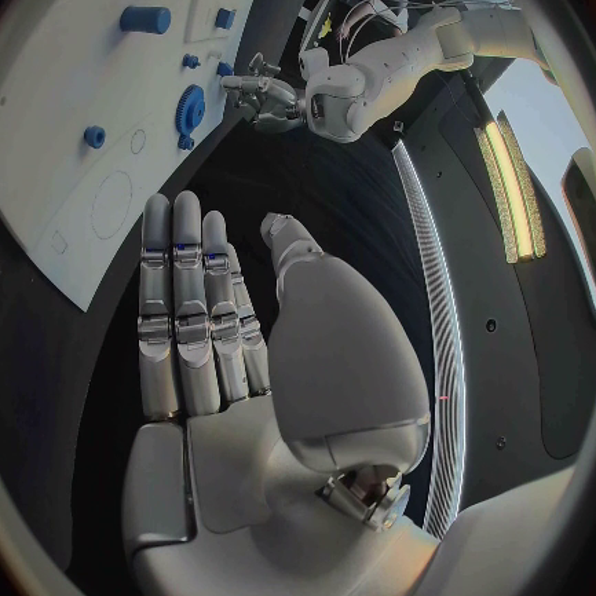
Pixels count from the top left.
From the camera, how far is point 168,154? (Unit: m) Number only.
0.19
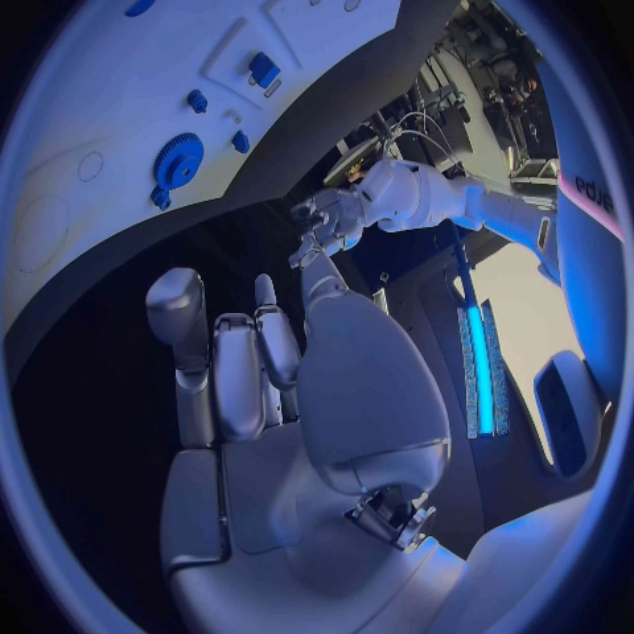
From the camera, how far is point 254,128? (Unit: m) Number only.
0.19
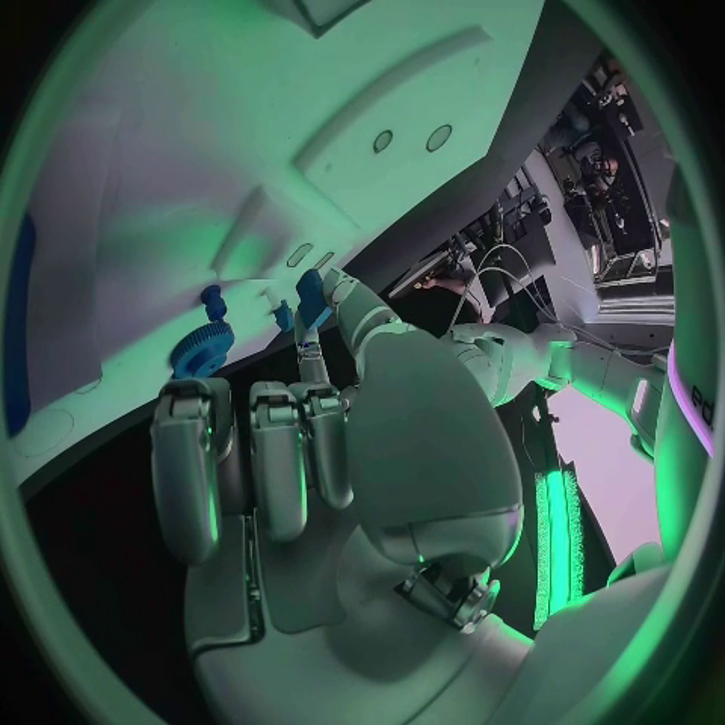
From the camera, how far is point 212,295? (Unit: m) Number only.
0.11
